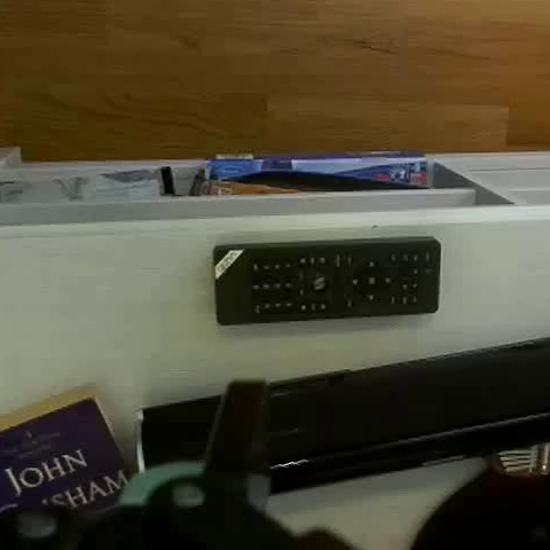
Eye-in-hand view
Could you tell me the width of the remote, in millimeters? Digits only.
56
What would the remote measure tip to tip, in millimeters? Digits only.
159
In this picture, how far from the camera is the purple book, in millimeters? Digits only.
585
